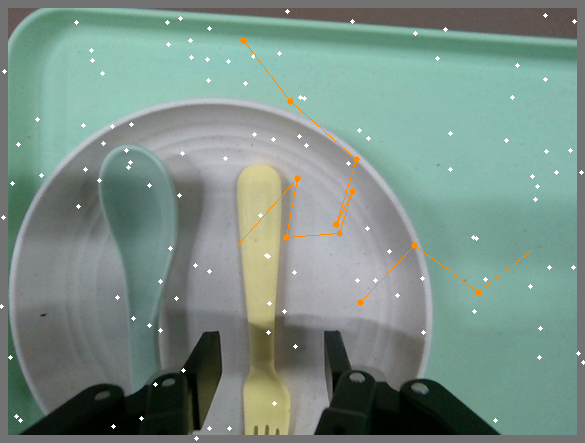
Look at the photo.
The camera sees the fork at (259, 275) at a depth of 16cm.
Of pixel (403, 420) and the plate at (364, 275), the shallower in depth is pixel (403, 420).
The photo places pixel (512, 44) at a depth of 16cm.
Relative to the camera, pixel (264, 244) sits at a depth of 16cm.
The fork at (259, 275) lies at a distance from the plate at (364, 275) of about 5cm.
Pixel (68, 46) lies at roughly 18cm from the camera.
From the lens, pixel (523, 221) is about 17cm away.
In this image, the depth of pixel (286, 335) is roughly 18cm.
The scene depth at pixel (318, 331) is 18cm.
